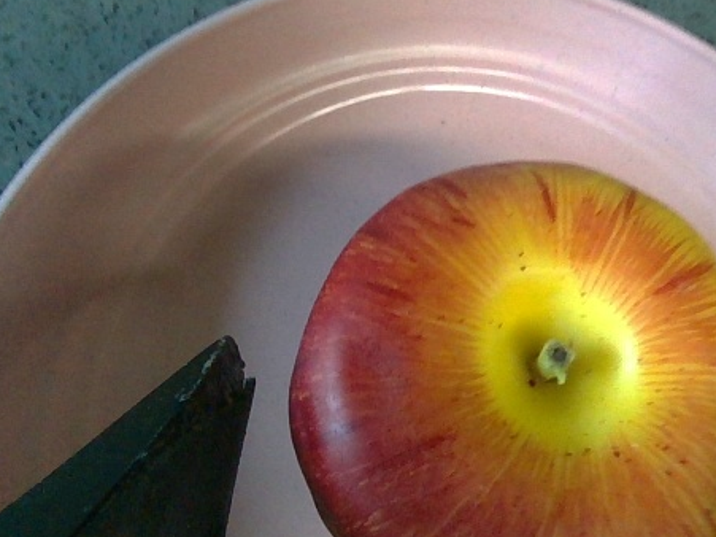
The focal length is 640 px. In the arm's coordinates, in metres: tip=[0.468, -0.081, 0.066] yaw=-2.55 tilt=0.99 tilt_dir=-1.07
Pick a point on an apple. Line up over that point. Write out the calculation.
Apple: at (531, 377)
Where the gripper would land: (496, 345)
Gap right in the picture ≈ -0.001 m
Gap up in the picture ≈ -0.009 m
Picture right, in the arm's axes = (cos(yaw), sin(yaw)) = (cos(-2.55), sin(-2.55)) = (-0.830, -0.558)
Picture up, in the arm's axes = (-sin(yaw), cos(yaw)) = (0.558, -0.830)
Move = gap right × picture right + gap up × picture up = -0.001 × (-0.830, -0.558) + (-0.009) × (0.558, -0.830) = (-0.004, 0.008) m
Target = tip + move = (0.468, -0.081) + (-0.004, 0.008) = (0.464, -0.073) m
Distance to move = √((-0.004)² + 0.008²) = 0.009 m
Already lined up (within 0.02 m)? 0.009 < 0.02, so yes
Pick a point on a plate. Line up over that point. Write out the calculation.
Plate: at (172, 172)
Where the gripper would land: (496, 345)
Gap right in the picture ≈ -0.064 m
Gap up in the picture ≈ 0.041 m
Picture right, in the arm's axes = (cos(yaw), sin(yaw)) = (cos(-2.55), sin(-2.55)) = (-0.830, -0.558)
Picture up, in the arm's axes = (-sin(yaw), cos(yaw)) = (0.558, -0.830)
Move = gap right × picture right + gap up × picture up = -0.064 × (-0.830, -0.558) + 0.041 × (0.558, -0.830) = (0.076, 0.002) m
Target = tip + move = (0.468, -0.081) + (0.076, 0.002) = (0.544, -0.079) m
Distance to move = √(0.076² + 0.002²) = 0.076 m
Already lined up (within 0.02 m)? 0.076 ≥ 0.02, so no
